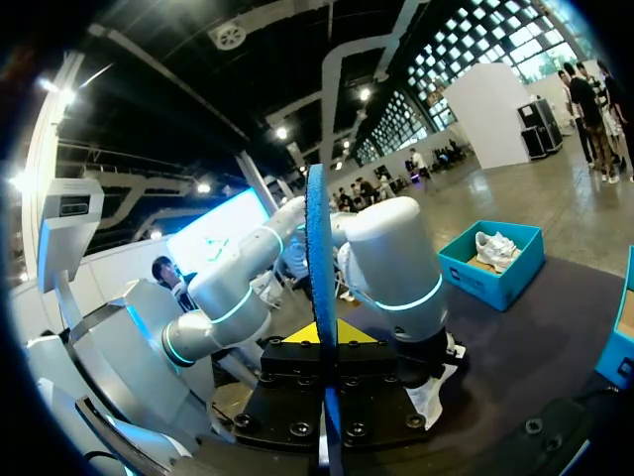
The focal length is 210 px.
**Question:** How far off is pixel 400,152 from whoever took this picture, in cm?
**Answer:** 672.0 cm

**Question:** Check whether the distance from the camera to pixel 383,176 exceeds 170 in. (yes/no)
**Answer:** yes

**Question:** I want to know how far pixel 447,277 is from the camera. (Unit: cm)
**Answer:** 78.9 cm

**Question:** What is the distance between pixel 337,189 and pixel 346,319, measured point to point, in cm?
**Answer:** 613.5 cm

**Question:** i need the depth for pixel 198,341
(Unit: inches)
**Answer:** 13.8 in

